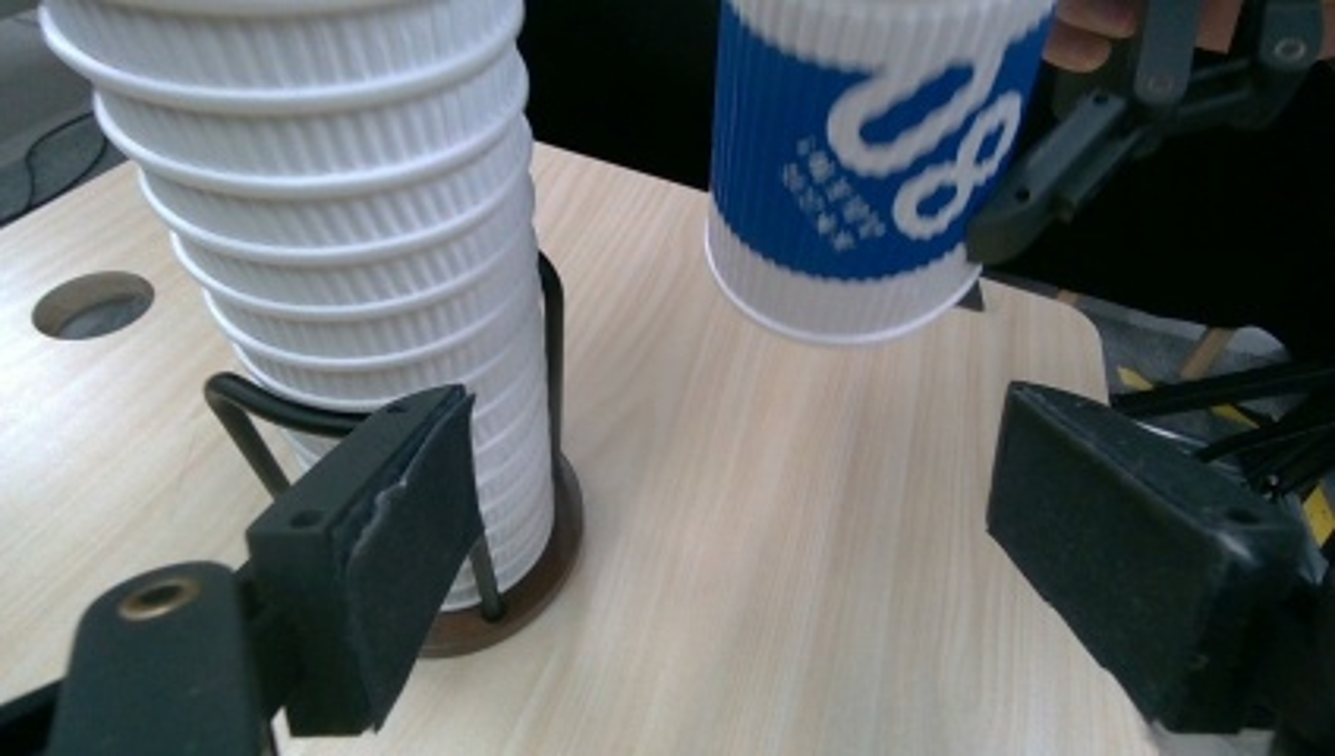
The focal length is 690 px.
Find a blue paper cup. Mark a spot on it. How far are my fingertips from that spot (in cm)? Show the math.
Where the fingertips would meet: pixel (726, 423), depth: about 11.4 cm
Blue paper cup: pixel (873, 86), depth: about 12.1 cm
Forward = object depth - fingertip depth = 12.1 - 11.4 = 0.7 cm
Right of the fingertips: about 2.7 cm
Down from the fingertips: about -5.9 cm
Distance = sqrt(forward^2 + right^2 + down^2) = sqrt(0.7^2 + 2.7^2 + (-5.9)^2) = 6.5 cm
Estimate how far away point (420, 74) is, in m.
0.112
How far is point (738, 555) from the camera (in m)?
0.293
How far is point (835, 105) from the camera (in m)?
0.126
